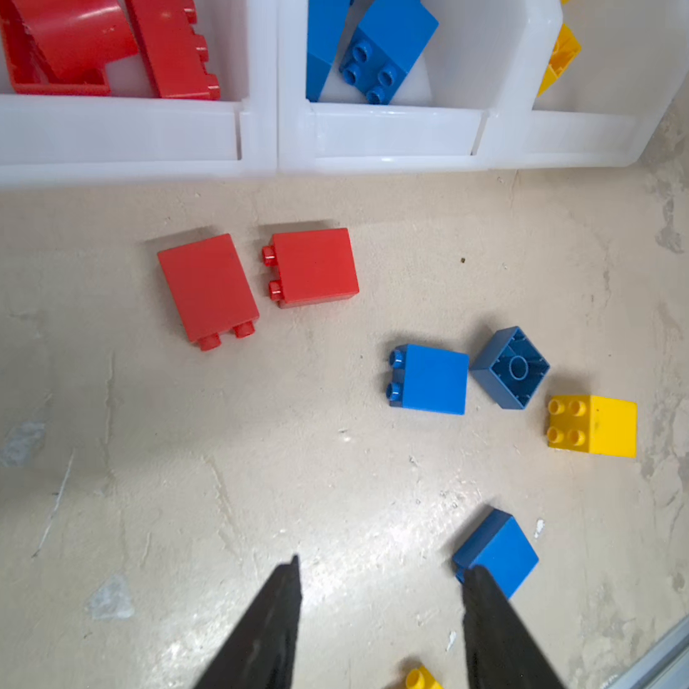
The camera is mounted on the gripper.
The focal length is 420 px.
Prompt: If the blue brick at (427, 385) were nudged slightly rightward in the image, would it get farther sideways from the small yellow lego at (594, 423)?
1: yes
2: no
Response: 2

Prompt: If I tell you to grab whichever is farther right in the image, which do you take, the blue brick at (427, 385) or the small yellow lego at (594, 423)?
1: the small yellow lego
2: the blue brick
Response: 1

